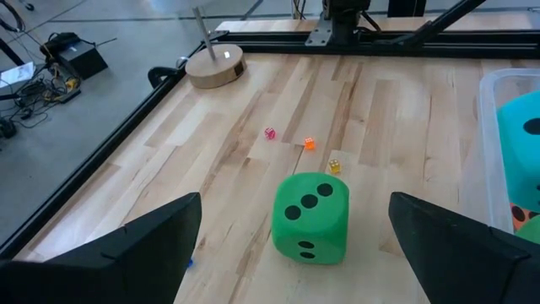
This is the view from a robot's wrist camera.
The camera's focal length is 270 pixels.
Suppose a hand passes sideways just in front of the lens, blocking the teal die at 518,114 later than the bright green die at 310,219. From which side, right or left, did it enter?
left

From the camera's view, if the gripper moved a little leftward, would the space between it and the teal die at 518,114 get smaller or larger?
larger

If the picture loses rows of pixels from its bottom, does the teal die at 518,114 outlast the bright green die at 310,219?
yes

